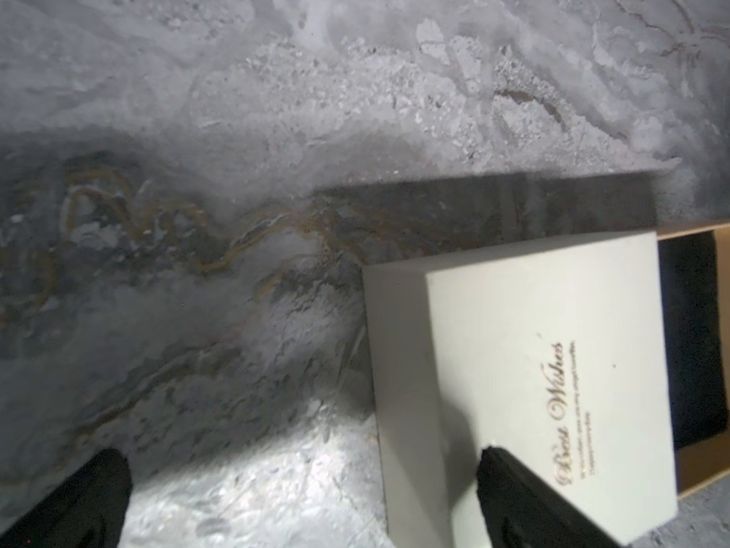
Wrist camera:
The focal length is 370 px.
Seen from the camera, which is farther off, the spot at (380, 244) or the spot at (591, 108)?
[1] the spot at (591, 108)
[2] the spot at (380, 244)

[1]

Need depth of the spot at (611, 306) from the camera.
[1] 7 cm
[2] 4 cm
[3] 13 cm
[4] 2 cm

[3]

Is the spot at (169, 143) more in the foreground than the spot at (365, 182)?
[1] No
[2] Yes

[2]

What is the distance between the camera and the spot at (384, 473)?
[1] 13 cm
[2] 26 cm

[1]

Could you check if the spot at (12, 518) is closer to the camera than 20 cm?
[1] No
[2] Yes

[2]

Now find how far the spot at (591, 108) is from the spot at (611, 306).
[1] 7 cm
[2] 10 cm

[2]

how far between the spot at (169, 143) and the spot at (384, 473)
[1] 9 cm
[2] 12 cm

[2]

